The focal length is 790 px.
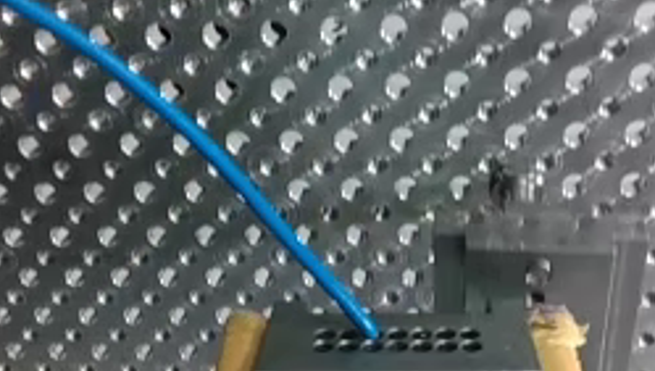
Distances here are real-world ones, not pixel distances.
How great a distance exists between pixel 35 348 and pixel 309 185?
0.153 meters

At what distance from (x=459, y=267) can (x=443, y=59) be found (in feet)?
0.380

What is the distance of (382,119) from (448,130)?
0.024 meters

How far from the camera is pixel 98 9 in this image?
0.278m

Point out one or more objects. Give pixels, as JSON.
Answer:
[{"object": "blue cable", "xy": [159, 103]}, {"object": "connector", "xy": [395, 367]}, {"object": "holder", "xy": [582, 296]}]

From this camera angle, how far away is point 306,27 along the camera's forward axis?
0.885 feet

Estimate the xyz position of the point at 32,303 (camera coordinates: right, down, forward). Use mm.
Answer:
(-124, 51, 346)

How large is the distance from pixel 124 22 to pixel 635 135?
17.8cm

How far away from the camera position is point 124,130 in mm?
298

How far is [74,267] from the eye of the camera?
333 mm

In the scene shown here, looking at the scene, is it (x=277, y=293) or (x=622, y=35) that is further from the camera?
(x=277, y=293)

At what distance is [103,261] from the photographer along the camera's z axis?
329mm

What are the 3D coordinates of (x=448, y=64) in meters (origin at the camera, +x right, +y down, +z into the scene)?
(0.041, -0.041, 0.267)

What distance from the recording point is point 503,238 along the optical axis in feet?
0.543

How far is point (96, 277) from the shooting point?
333 millimetres

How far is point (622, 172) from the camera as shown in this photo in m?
0.273
